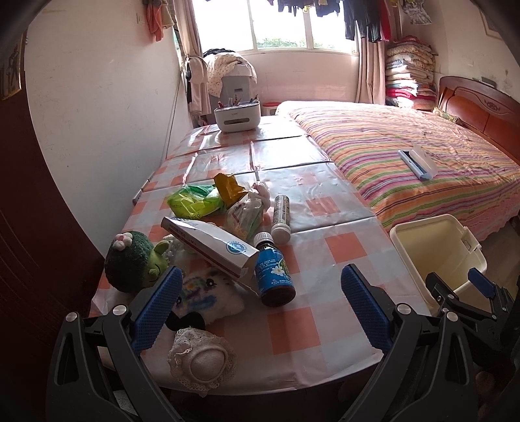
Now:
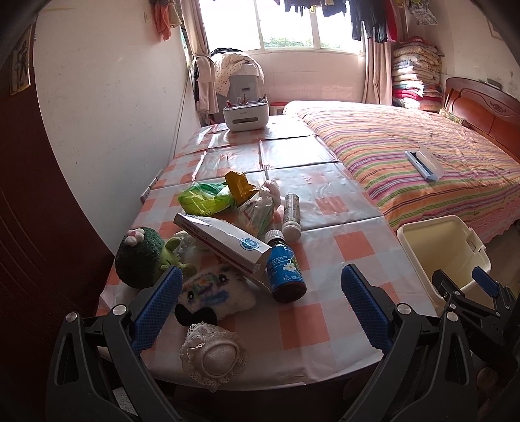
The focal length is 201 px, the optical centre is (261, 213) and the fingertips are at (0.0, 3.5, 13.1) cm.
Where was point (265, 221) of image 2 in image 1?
[254, 223]
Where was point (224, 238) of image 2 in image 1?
[210, 241]
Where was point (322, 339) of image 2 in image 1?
[312, 344]
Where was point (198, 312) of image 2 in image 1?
[186, 317]
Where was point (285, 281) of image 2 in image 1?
[273, 285]
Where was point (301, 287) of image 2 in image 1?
[290, 290]
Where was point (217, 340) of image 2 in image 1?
[204, 345]
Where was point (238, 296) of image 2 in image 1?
[225, 300]
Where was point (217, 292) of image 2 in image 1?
[205, 297]
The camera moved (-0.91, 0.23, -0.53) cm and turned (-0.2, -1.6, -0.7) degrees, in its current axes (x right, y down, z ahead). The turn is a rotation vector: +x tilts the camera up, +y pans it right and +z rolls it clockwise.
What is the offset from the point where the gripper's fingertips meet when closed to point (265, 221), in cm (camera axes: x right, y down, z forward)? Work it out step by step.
Same point in image 1: (254, 223)
Lens distortion: small
Without the rotation = (254, 223) rotated by (0.2, 1.6, 0.7) degrees = (259, 222)
Disparity in x = 259 - 265 = -6 px, too small to triangulate
Depth ≈ 33.2 cm
Right of the camera = (x - centre x) * depth / focal length = (265 - 261) * 33.2 / 201 = 0.7 cm
Down from the camera = (y - centre y) * depth / focal length = (221 - 213) * 33.2 / 201 = 1.3 cm
From the fingertips = (right, down, depth) - fingertips = (0.7, 1.3, 33.2) - (0.0, 3.5, 13.1) = (0.7, -2.2, 20.1) cm
Would closing now pinch that exact spot? no
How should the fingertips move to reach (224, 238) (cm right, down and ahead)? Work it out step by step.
Same point in image 1: (210, 241)
Lens distortion: small
Without the rotation = (210, 241) rotated by (0.2, 1.6, 0.7) degrees = (216, 240)
Disparity in x = 216 - 224 = -8 px, too small to triangulate
Depth ≈ 23.6 cm
Right of the camera = (x - centre x) * depth / focal length = (224 - 261) * 23.6 / 201 = -4.3 cm
Down from the camera = (y - centre y) * depth / focal length = (238 - 213) * 23.6 / 201 = 2.9 cm
From the fingertips = (right, down, depth) - fingertips = (-4.3, 2.9, 23.6) - (0.0, 3.5, 13.1) = (-4.3, -0.6, 10.5) cm
Would closing now pinch that exact spot? no
